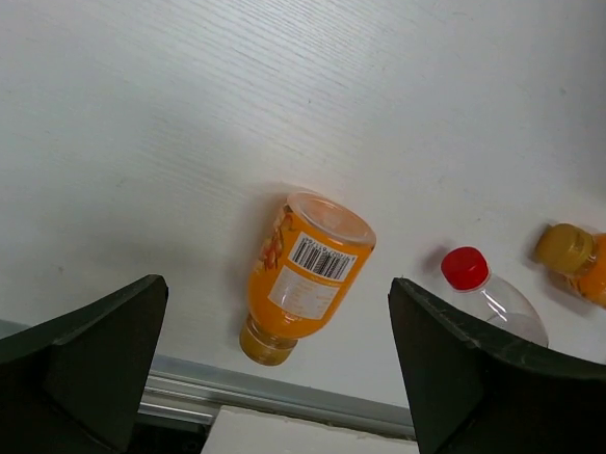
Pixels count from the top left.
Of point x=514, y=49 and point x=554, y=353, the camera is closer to point x=554, y=353.
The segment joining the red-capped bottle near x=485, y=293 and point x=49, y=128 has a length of 32.1 cm.
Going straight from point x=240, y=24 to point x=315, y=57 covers 5.2 cm.
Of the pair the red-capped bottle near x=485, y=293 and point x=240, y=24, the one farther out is the red-capped bottle near x=485, y=293.
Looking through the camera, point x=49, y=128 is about 23.8 cm away.
